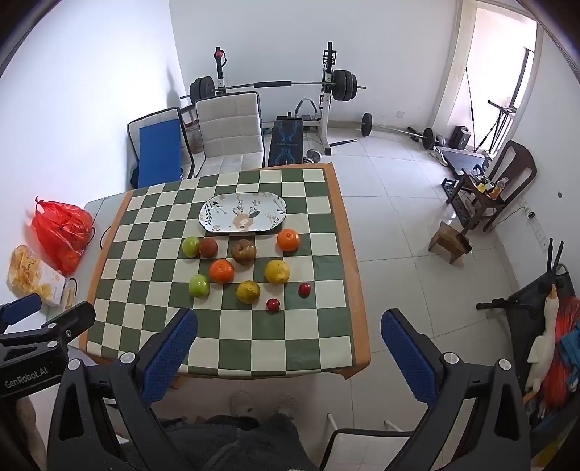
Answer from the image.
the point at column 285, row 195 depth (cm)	72.8
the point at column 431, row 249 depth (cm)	144.3
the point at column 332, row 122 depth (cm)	231.0
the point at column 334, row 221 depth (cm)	66.9
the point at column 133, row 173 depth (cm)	117.4
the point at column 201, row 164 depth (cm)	136.4
